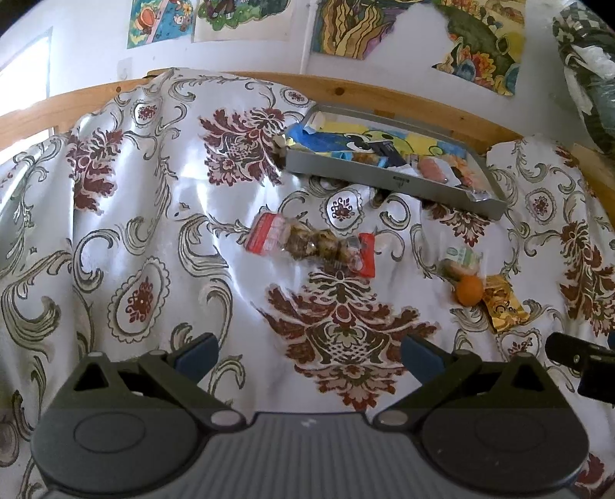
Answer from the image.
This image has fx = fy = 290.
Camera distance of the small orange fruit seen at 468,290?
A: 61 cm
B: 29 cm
B
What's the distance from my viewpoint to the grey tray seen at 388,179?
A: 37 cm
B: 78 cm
A
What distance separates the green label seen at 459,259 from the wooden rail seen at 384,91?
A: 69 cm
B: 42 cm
B
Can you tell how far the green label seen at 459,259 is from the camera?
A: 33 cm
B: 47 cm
A
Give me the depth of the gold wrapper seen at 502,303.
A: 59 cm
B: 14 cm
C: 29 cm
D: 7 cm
C
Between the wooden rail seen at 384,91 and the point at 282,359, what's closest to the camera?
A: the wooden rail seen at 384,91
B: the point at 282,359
B
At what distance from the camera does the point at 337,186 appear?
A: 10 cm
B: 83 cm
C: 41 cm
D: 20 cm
C
